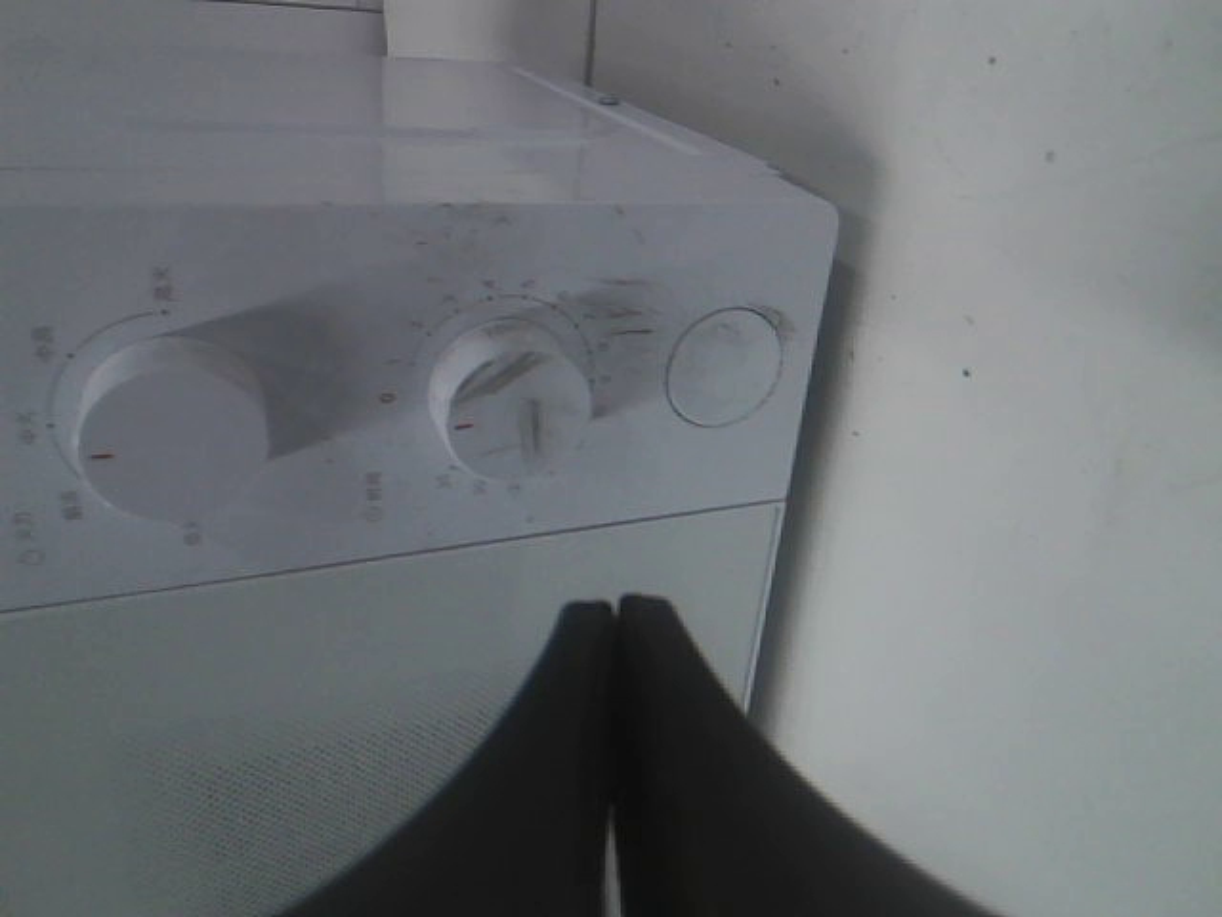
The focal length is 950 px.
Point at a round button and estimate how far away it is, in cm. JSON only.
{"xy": [722, 371], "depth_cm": 26.0}
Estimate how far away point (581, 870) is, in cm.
6.5
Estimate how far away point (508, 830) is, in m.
0.07
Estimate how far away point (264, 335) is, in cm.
21.1
